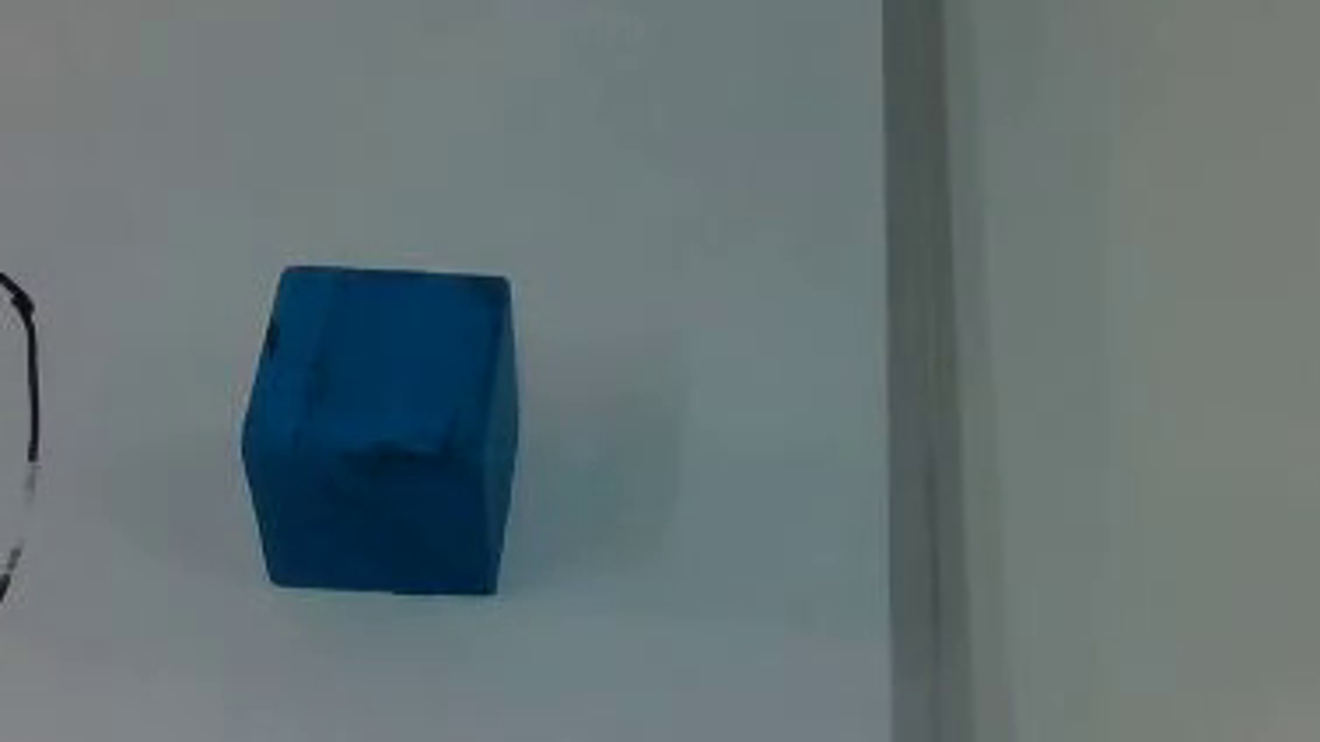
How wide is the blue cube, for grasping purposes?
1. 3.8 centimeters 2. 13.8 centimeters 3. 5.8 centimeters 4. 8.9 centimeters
3.
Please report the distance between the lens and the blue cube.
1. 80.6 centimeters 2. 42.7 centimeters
2.
